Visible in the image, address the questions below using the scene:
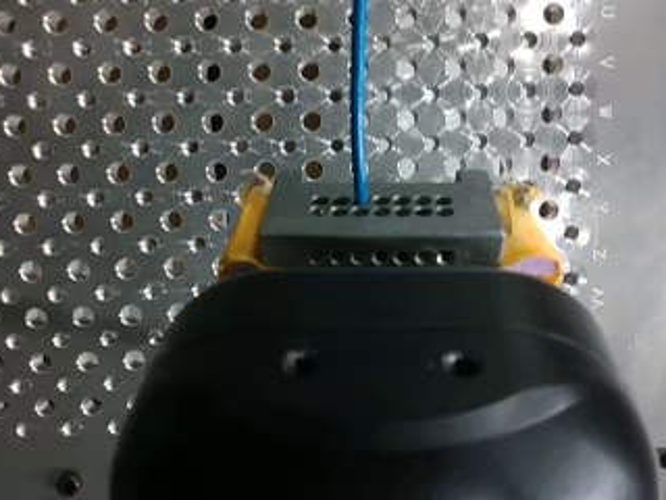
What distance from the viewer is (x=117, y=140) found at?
262 mm

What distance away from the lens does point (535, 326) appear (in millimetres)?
81

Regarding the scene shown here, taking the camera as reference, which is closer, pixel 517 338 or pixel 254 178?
pixel 517 338

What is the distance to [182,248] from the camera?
0.879 feet

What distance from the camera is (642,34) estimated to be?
9.98 inches

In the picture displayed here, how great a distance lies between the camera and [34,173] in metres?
0.264

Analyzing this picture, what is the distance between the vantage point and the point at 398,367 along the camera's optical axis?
75 mm

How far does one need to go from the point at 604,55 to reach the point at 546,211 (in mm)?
68

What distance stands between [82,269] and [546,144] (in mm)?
203

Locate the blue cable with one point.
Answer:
[361,94]

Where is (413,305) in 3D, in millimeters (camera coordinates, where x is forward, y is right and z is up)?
(85, 11, -8)

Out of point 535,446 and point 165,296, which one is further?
point 165,296

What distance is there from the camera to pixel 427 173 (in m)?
0.263

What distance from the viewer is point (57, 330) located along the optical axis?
274mm

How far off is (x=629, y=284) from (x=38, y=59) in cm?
26.4

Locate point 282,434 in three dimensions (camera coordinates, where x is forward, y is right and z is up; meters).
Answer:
(0.070, -0.006, -0.020)

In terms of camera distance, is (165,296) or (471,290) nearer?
(471,290)

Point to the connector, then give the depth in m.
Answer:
[379, 221], 0.121 m
